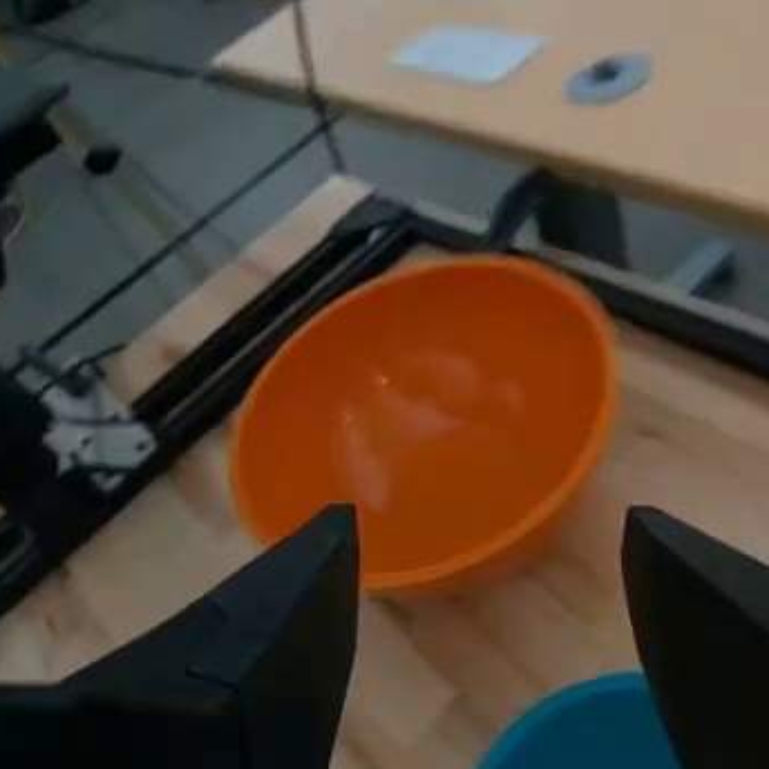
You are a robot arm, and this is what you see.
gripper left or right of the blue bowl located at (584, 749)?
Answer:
left
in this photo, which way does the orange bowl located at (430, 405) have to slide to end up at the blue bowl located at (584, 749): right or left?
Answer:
right
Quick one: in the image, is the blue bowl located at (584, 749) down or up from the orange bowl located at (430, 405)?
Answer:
down
